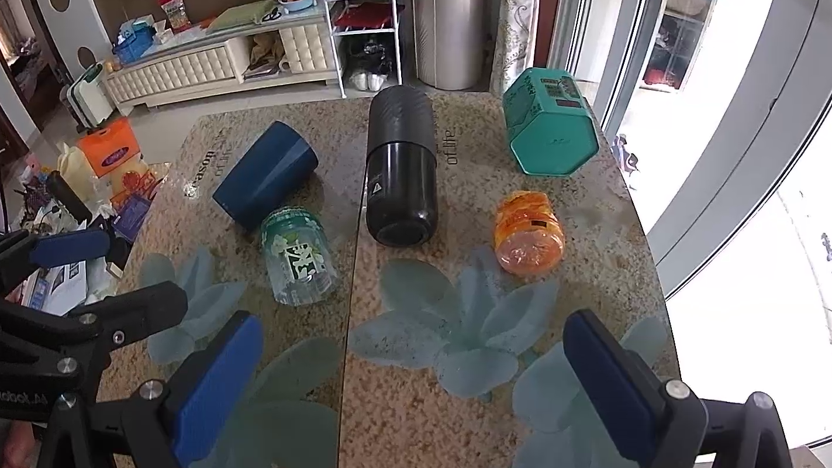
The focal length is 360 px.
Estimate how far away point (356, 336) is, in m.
0.315
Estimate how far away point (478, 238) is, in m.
0.372
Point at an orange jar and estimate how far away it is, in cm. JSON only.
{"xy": [527, 232], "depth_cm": 29.9}
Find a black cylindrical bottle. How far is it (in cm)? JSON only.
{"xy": [400, 134], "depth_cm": 36.2}
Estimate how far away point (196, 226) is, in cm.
39.9
